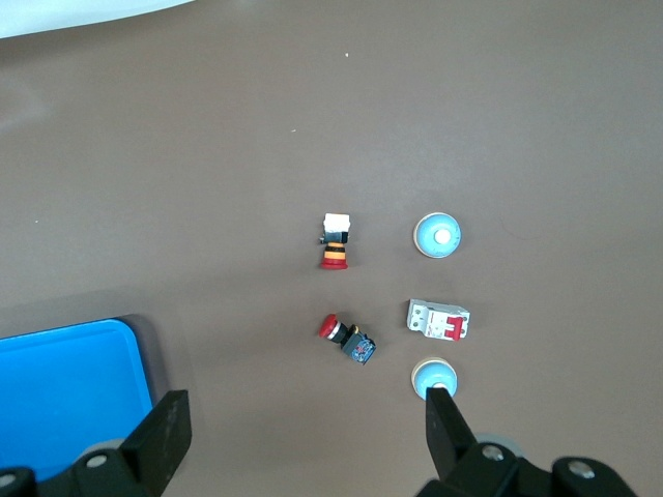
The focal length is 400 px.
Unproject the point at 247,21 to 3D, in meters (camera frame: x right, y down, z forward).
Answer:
(-0.121, -0.320, 0.556)

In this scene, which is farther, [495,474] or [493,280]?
[493,280]

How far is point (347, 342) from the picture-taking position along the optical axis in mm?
563

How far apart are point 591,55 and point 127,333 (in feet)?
2.466

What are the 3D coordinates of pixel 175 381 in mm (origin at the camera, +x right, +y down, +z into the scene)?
(-240, 199, 604)

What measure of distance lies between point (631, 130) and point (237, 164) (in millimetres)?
553

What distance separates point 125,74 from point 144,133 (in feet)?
0.285

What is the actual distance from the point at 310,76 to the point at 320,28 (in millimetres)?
66

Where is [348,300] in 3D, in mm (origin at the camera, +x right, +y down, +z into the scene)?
(21, 74, 586)

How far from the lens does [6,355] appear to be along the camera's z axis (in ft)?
1.969

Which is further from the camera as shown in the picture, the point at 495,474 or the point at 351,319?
the point at 351,319

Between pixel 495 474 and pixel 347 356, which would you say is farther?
pixel 347 356

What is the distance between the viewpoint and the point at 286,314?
0.591 m

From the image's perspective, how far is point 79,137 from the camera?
1.897 feet

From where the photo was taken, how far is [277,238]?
58.2cm

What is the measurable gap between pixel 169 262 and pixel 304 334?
22.6 centimetres

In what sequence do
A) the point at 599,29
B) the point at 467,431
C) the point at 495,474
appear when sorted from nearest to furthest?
the point at 495,474, the point at 467,431, the point at 599,29

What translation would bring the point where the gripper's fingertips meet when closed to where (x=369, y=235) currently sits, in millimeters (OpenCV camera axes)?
(62, -81, 413)

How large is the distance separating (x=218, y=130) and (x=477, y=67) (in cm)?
37.3

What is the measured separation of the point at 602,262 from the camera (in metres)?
0.569

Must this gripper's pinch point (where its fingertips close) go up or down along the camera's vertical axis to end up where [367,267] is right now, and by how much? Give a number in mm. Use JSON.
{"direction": "up", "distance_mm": 34}

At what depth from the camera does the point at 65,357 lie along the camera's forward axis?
60.0 centimetres

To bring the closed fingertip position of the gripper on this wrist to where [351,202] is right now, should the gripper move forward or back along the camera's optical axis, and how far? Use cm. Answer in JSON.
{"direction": "forward", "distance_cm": 41.0}

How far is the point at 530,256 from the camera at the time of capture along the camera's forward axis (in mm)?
572

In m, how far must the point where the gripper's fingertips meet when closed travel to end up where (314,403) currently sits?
0.470

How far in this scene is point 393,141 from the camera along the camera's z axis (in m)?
0.564

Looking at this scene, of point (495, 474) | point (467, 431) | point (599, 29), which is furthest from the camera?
point (599, 29)
